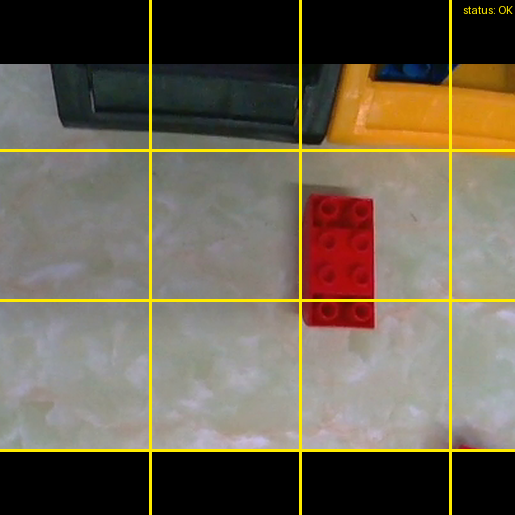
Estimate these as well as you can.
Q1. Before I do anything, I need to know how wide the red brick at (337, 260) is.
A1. 3.5 cm

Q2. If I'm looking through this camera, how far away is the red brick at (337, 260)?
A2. 23.4 cm

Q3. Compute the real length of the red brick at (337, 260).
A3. 6.3 cm

